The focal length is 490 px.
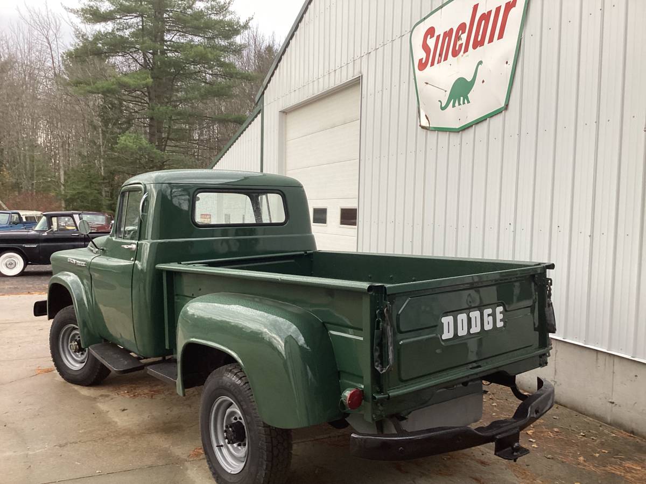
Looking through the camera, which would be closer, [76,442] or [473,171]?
[76,442]

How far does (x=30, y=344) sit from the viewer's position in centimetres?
636

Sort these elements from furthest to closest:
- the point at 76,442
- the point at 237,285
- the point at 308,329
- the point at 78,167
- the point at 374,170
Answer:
the point at 78,167 > the point at 374,170 > the point at 76,442 > the point at 237,285 > the point at 308,329

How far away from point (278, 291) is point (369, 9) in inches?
219

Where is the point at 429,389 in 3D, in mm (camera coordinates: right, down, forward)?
(536, 745, 2461)

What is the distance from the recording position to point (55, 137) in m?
29.9

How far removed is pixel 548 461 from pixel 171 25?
23062 millimetres

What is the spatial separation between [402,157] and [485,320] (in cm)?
387

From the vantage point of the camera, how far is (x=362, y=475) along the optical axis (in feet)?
10.6

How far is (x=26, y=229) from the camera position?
1357 cm

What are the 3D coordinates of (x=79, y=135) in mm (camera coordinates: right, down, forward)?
(-13910, -6116, 27922)

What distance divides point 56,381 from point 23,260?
9389 millimetres

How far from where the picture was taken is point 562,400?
442 centimetres

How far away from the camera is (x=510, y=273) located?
286 centimetres

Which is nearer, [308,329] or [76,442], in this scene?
[308,329]

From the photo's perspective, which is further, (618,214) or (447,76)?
(447,76)

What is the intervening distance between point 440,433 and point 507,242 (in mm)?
2989

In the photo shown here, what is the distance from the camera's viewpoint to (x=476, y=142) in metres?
5.26

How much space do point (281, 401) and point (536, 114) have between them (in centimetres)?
371

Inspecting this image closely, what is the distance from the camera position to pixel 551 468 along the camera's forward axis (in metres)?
3.36

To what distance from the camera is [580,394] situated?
4.28m

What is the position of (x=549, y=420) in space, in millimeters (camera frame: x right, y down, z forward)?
(1937, 1527, 4176)

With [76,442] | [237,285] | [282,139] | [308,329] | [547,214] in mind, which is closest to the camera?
[308,329]
